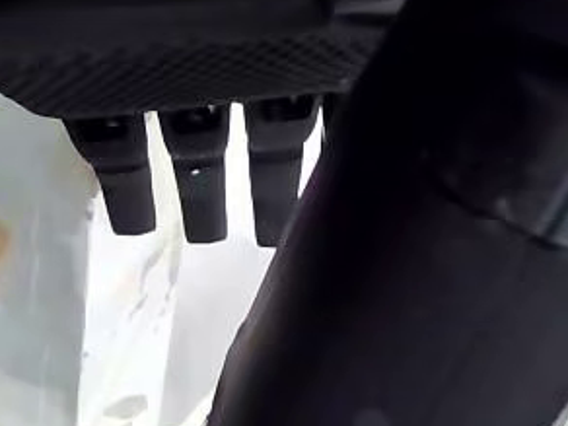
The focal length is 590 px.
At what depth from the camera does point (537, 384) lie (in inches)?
2.28

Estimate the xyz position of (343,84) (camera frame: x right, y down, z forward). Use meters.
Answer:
(0.007, -0.016, 0.076)

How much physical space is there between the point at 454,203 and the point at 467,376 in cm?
1.8

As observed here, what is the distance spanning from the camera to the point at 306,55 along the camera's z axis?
69 mm

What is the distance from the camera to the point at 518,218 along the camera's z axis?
0.05m

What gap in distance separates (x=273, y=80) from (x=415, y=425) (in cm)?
4.4

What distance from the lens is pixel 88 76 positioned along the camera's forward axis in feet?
0.23

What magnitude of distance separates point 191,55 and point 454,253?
0.04 m

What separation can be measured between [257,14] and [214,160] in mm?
88

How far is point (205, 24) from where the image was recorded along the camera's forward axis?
61 mm

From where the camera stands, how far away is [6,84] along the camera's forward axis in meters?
0.07

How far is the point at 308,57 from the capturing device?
69 mm

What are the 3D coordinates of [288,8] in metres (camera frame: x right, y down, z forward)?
(0.000, -0.020, 0.060)

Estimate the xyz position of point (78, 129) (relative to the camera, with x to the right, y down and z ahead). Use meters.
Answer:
(-0.047, -0.019, 0.135)

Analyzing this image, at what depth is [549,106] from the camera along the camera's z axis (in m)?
0.05

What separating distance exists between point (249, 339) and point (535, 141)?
0.122 feet

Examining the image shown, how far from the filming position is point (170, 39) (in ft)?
0.21

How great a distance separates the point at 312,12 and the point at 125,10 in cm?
1.8
